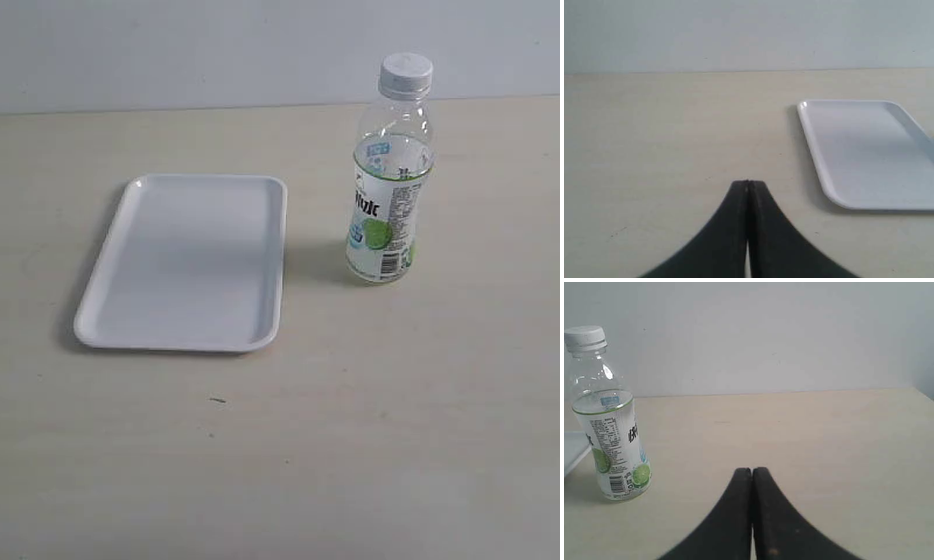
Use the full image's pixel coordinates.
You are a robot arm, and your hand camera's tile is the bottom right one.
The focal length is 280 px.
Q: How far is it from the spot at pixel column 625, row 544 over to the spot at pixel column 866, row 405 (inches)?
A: ~19.8 in
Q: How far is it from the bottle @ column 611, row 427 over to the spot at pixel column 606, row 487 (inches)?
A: ~3.3 in
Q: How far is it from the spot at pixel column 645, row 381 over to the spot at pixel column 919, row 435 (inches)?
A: ~22.8 in
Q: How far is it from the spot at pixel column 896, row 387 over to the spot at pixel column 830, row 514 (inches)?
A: ~18.2 in
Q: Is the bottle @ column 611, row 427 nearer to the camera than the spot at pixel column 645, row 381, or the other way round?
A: the bottle @ column 611, row 427
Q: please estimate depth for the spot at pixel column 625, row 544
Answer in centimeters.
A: ~31.0 cm
